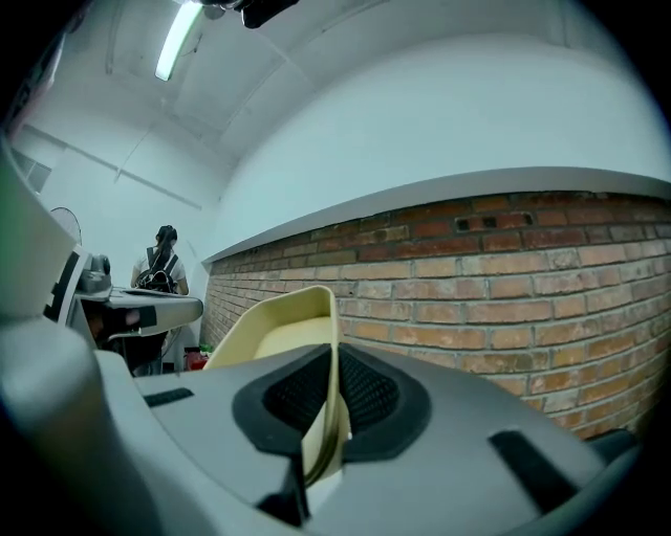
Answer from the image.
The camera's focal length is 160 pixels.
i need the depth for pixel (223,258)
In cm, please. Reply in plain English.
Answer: Pixel (223,258) is at a depth of 139.7 centimetres.
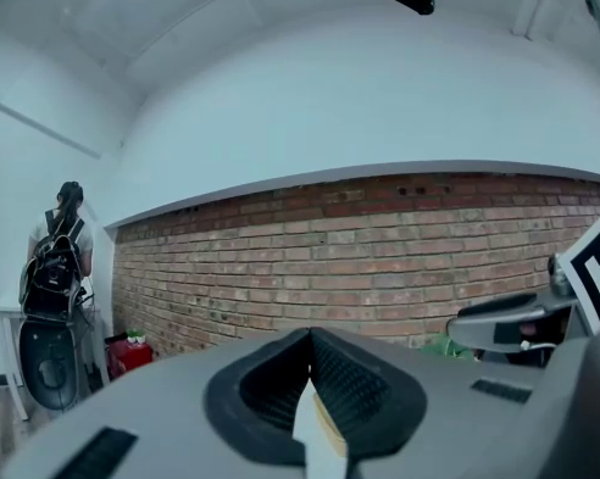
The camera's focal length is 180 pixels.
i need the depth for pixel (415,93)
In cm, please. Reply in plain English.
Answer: Pixel (415,93) is at a depth of 55.6 centimetres.
